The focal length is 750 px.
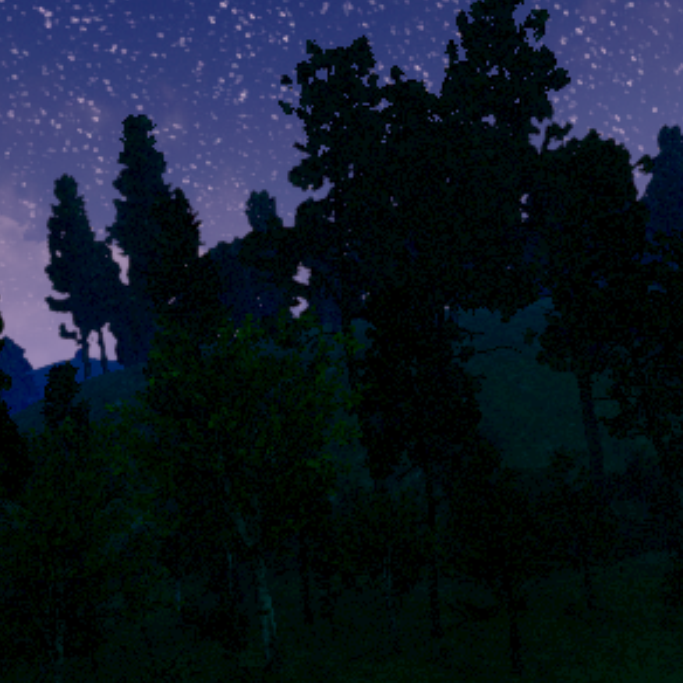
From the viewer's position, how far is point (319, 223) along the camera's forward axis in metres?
78.4

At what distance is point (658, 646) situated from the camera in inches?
1950

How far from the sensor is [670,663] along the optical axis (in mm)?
47610

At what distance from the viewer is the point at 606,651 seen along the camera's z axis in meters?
48.9

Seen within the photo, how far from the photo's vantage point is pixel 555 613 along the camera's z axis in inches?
2153

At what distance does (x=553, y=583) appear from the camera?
204ft

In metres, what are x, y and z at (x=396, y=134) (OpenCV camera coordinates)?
(5.84, -22.05, 77.81)

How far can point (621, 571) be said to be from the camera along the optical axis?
63.2 metres

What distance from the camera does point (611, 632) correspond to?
169 feet

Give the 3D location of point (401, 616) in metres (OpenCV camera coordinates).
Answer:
(4.61, 20.84, 58.57)

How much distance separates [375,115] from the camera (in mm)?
78071
